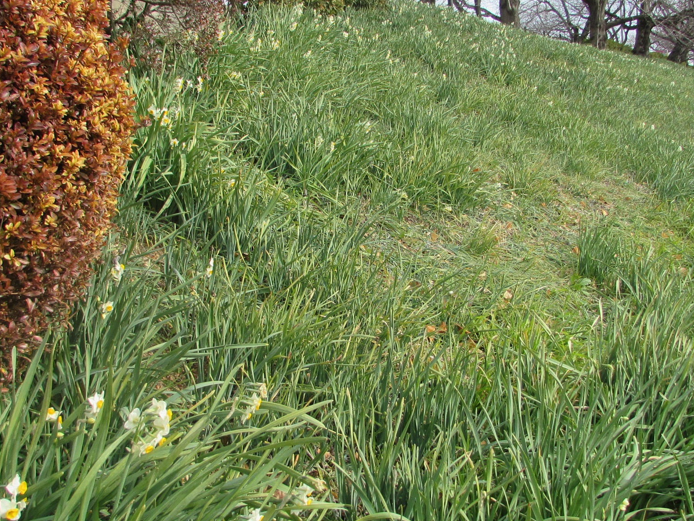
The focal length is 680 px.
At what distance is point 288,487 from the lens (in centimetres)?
202

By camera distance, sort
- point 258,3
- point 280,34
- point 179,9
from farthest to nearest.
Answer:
1. point 258,3
2. point 280,34
3. point 179,9

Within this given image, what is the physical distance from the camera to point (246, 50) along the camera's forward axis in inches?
223

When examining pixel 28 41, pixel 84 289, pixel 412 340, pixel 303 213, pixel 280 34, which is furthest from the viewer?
pixel 280 34

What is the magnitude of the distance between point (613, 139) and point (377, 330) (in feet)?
20.2

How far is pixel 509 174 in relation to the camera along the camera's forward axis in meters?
5.94

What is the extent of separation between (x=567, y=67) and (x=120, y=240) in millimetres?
11044

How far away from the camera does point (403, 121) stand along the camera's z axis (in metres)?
5.86

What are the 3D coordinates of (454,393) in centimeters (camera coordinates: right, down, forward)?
(40, 50, 253)

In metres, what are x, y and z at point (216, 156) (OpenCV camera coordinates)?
(-0.79, -0.63, 4.12)

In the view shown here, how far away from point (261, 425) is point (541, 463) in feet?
3.15

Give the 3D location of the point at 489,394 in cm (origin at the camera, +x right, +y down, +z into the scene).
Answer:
(55, 52, 263)

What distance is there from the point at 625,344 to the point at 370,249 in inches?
61.6

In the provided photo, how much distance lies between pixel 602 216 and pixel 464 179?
4.73ft

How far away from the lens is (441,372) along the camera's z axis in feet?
8.84

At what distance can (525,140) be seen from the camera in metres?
7.00

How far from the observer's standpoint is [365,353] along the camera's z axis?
287 cm

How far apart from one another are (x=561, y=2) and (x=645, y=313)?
52.7 m

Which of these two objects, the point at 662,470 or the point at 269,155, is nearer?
the point at 662,470

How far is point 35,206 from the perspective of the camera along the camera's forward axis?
2.06 meters

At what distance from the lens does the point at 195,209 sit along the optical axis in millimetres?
3703

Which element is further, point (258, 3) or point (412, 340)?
point (258, 3)

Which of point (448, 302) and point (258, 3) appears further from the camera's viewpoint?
point (258, 3)
